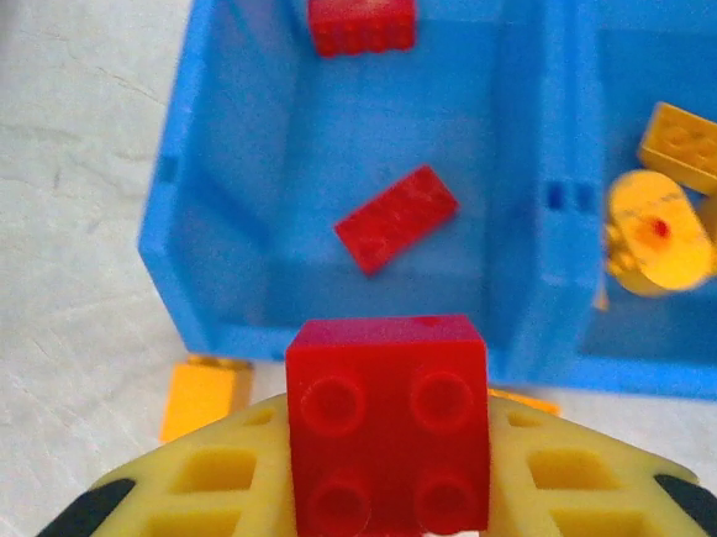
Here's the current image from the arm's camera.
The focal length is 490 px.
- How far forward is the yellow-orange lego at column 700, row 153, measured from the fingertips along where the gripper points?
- It's 19.1cm.
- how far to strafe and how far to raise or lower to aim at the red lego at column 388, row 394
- That's 0.1cm to the left and 2.1cm up.
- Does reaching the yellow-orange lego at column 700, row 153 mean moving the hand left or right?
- I'd say right.
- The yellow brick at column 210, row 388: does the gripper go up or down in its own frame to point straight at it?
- To aim directly at the yellow brick at column 210, row 388, the end effector must shift, in its own frame, down.
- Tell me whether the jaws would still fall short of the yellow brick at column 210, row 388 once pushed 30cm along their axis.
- No.
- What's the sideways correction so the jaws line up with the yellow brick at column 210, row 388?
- 8.8cm to the left to line up with the yellow brick at column 210, row 388.
